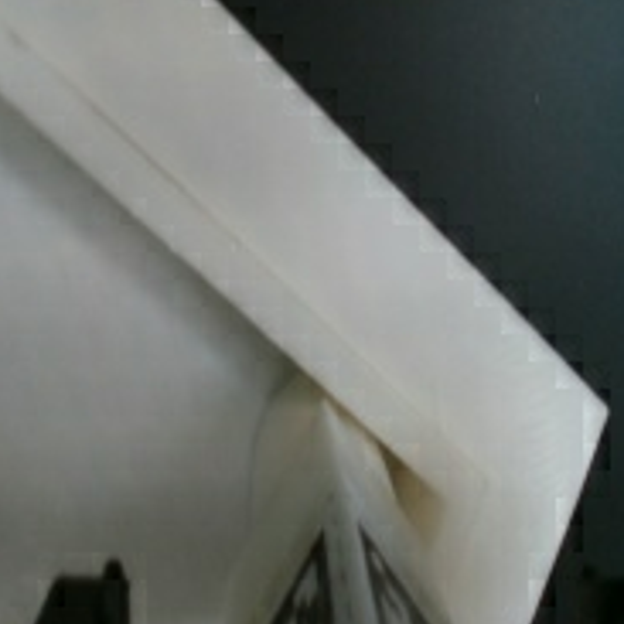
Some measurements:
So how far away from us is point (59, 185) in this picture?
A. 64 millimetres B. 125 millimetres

B. 125 millimetres

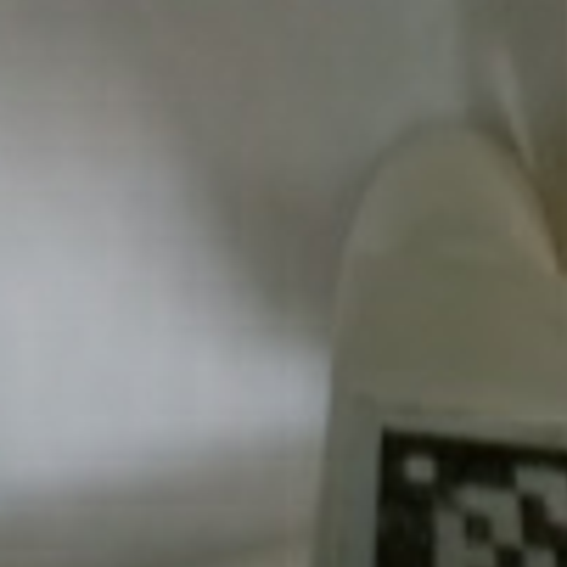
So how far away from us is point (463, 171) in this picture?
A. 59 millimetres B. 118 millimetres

B. 118 millimetres

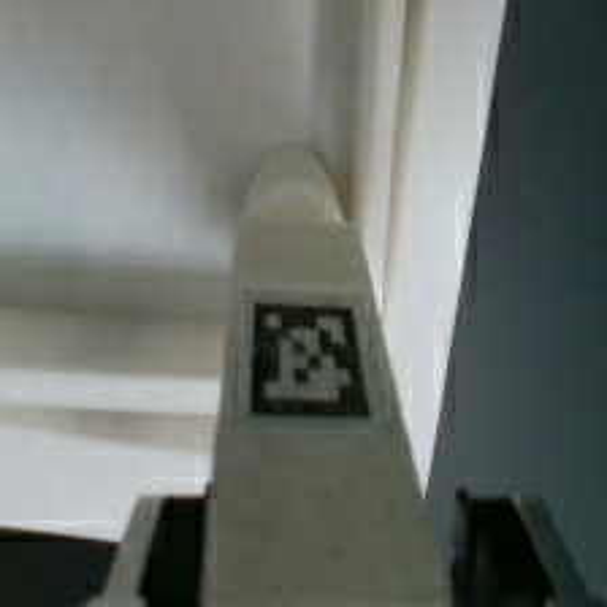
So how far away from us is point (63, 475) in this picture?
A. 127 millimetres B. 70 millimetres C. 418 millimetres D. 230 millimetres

A. 127 millimetres

